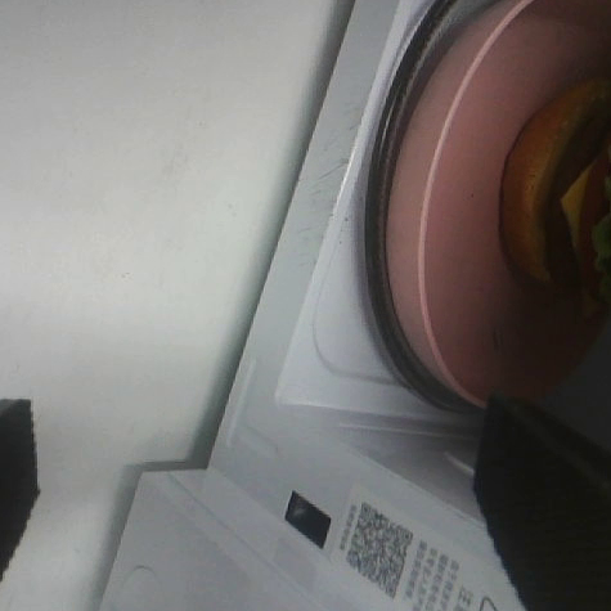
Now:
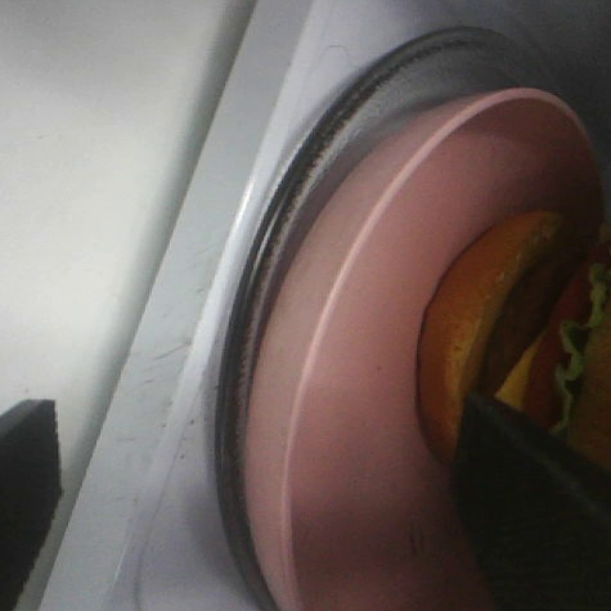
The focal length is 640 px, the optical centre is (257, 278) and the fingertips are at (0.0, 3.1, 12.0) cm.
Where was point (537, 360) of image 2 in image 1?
[592, 177]
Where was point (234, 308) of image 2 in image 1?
[376, 139]
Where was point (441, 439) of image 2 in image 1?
[518, 246]
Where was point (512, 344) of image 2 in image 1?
[574, 168]
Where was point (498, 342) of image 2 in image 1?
[563, 169]
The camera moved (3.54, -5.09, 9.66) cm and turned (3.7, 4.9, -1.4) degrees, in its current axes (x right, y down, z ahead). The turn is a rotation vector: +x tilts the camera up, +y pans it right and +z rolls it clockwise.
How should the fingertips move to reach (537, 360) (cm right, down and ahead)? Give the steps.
Match in image 1: (592, 177)
Lens distortion: small
Corrected for the turn = (592, 177) rotated by (-3.7, -4.9, 1.4) degrees = (525, 229)
Disparity in y = 229 − 360 = -131 px
Pixels from centre = 229 − 278 = -49 px
Depth = (focal length × move down − pixels from centre × move ahead) ÷ disparity = (640 × (-5.09) − (-49) × 9.66) ÷ (-131) = (-3257.6 − (-473.34)) ÷ (-131) = -2784.26 ÷ (-131) = 21.3 cm
Right of the camera = (x − centre x) × depth ÷ focal length = (537 − 257) × 21.3 ÷ 640 = 9.3 cm
Down from the camera = (y − centre y) × depth ÷ focal length = (360 − 278) × 21.3 ÷ 640 = 2.7 cm
From the fingertips = (right, down, depth) − fingertips = (9.3, 2.7, 21.3) − (0.0, 3.1, 12.0) = (9.3, -0.4, 9.3) cm
Between the fingers? no
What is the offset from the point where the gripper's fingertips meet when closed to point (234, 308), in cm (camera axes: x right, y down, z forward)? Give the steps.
Match in image 1: (376, 139)
Lens distortion: small
Corrected for the turn = (376, 139) rotated by (-3.7, -4.9, 1.4) degrees = (322, 185)
Disparity in y = 185 − 308 = -123 px
Pixels from centre = 185 − 278 = -93 px
Depth = (focal length × move down − pixels from centre × move ahead) ÷ disparity = (640 × (-5.09) − (-93) × 9.66) ÷ (-123) = (-3257.6 − (-898.38)) ÷ (-123) = -2359.22 ÷ (-123) = 19.2 cm
Right of the camera = (x − centre x) × depth ÷ focal length = (234 − 257) × 19.2 ÷ 640 = -0.7 cm
Down from the camera = (y − centre y) × depth ÷ focal length = (308 − 278) × 19.2 ÷ 640 = 0.9 cm
From the fingertips = (right, down, depth) − fingertips = (-0.7, 0.9, 19.2) − (0.0, 3.1, 12.0) = (-0.7, -2.2, 7.2) cm
Between the fingers? no
